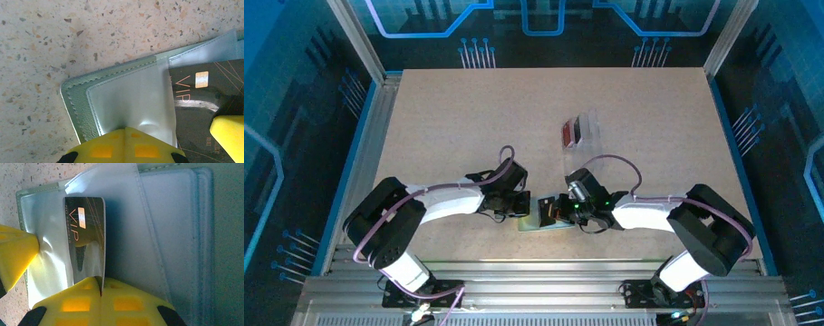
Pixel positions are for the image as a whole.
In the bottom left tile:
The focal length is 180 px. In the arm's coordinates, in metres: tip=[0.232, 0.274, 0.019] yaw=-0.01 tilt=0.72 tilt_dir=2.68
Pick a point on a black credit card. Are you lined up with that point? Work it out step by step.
Black credit card: pixel (84, 225)
Going straight down, the gripper lands at: (113, 278)
Gap right in the image: about -0.010 m
Gap up in the image: about 0.031 m
Image right, in the arm's axes = (cos(yaw), sin(yaw)) = (cos(-0.01), sin(-0.01)) = (1.000, -0.010)
Image up, in the arm's axes = (-sin(yaw), cos(yaw)) = (0.010, 1.000)
Move = gap right * image right + gap up * image up = -0.010 * (1.000, -0.010) + 0.031 * (0.010, 1.000) = (-0.010, 0.031) m
Goal = tip + move = (0.232, 0.274) + (-0.010, 0.031) = (0.222, 0.305) m
Length of the move = sqrt((-0.010)^2 + 0.031^2) = 0.033 m
Lined up (within 0.02 m)? 0.033 >= 0.02, so no
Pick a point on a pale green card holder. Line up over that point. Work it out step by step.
Pale green card holder: pixel (225, 223)
Going straight down, the gripper lands at: (113, 278)
Gap right in the image: about 0.050 m
Gap up in the image: about 0.036 m
Image right, in the arm's axes = (cos(yaw), sin(yaw)) = (cos(-0.01), sin(-0.01)) = (1.000, -0.010)
Image up, in the arm's axes = (-sin(yaw), cos(yaw)) = (0.010, 1.000)
Move = gap right * image right + gap up * image up = 0.050 * (1.000, -0.010) + 0.036 * (0.010, 1.000) = (0.050, 0.035) m
Goal = tip + move = (0.232, 0.274) + (0.050, 0.035) = (0.282, 0.309) m
Length of the move = sqrt(0.050^2 + 0.035^2) = 0.061 m
Lined up already (within 0.02 m)? 0.061 >= 0.02, so no
